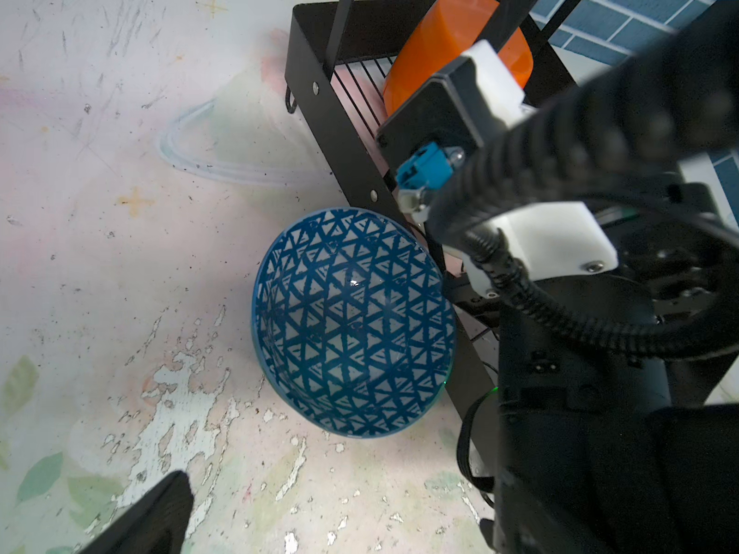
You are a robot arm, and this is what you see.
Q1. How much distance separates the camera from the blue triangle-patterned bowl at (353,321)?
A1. The camera is 8.4 inches from the blue triangle-patterned bowl at (353,321).

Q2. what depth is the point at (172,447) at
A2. 7.3 inches from the camera.

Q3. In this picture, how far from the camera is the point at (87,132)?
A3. Somewhere near 9.2 inches.

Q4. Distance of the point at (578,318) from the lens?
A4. The camera is 4.3 inches from the point at (578,318).

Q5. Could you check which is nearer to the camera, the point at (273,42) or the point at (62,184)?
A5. The point at (62,184) sits closer.

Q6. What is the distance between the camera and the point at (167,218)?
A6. 9.2 inches.

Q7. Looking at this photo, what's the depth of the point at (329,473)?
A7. 8.5 inches, roughly.

